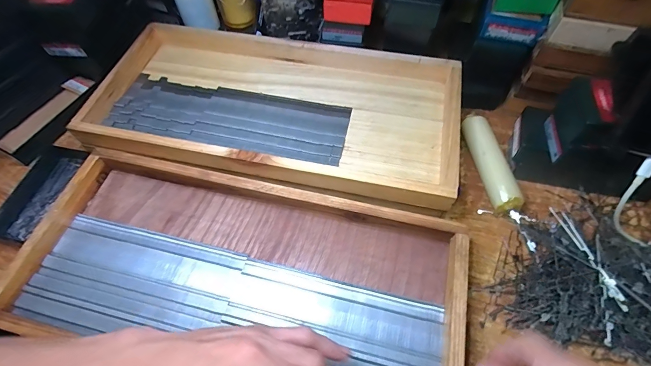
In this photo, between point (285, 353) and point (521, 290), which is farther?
point (521, 290)

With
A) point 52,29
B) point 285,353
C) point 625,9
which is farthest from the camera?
point 52,29

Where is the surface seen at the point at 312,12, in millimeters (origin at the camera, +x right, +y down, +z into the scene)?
(-18, -239, 478)

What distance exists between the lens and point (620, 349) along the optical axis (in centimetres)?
30.8

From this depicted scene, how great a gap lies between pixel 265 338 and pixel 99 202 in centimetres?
29.7

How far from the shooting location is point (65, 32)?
0.44 meters

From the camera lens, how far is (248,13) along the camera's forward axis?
1.724 ft

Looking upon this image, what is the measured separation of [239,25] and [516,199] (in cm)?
47.6

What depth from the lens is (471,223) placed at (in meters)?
0.38

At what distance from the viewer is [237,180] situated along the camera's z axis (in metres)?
0.38

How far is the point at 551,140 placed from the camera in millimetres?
355

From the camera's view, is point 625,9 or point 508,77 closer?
point 625,9

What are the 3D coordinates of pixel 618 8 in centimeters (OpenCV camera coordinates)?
(27.9, -16.6, 32.4)

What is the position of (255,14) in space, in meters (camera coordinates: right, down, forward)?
(-0.108, -0.262, 0.529)

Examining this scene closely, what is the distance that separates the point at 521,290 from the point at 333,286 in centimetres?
18.5

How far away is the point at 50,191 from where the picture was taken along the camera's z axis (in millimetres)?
415

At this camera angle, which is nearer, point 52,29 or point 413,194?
point 413,194

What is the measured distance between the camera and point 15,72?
45.1 centimetres

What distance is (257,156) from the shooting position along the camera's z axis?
1.177 ft

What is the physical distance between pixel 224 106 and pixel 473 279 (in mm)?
353

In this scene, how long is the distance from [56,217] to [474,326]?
0.45 meters

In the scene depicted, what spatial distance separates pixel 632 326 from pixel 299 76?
0.45 meters

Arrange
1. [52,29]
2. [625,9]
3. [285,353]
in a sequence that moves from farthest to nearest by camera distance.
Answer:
[52,29]
[625,9]
[285,353]
